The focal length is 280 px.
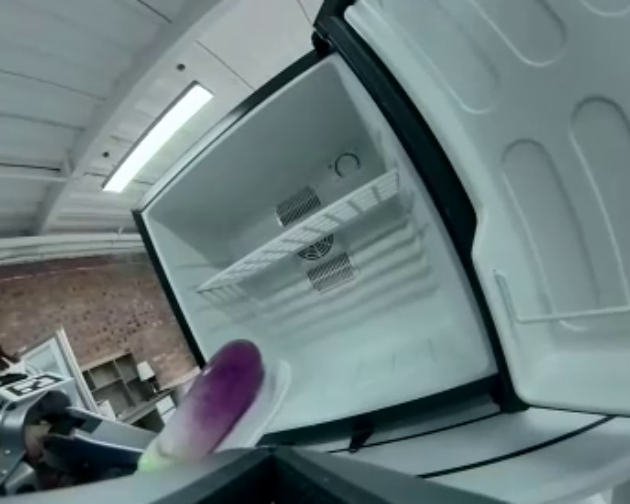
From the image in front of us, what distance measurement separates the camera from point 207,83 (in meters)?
2.22

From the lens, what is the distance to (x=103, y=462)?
0.13 metres

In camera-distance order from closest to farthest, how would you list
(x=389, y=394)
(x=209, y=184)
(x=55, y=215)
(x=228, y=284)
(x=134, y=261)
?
(x=389, y=394) < (x=209, y=184) < (x=228, y=284) < (x=55, y=215) < (x=134, y=261)

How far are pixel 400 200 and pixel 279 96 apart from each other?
26.4 centimetres

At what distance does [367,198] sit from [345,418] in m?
0.31

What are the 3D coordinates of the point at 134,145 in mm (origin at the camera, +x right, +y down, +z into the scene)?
(-1345, -885, 1888)

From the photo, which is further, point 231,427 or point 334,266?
point 334,266

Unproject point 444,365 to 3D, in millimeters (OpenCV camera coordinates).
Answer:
(171, 139, 325)

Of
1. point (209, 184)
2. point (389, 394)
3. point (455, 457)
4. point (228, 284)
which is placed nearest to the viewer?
point (455, 457)

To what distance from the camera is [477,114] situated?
201mm

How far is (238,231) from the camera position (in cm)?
60.3

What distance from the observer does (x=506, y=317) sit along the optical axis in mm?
188

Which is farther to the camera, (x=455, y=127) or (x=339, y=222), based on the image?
(x=339, y=222)

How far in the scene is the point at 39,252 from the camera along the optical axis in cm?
204.2

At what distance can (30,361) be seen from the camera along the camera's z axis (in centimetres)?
112.1

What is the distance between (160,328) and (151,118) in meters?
2.48

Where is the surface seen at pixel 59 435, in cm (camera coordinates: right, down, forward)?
(-20.1, 13.4, 13.1)

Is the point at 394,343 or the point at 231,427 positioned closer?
the point at 231,427

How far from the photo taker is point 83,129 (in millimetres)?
1783

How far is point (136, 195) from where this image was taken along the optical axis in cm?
296.9

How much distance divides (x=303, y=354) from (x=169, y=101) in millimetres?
2514

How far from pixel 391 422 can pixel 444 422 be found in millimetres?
69

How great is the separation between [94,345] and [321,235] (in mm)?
3067
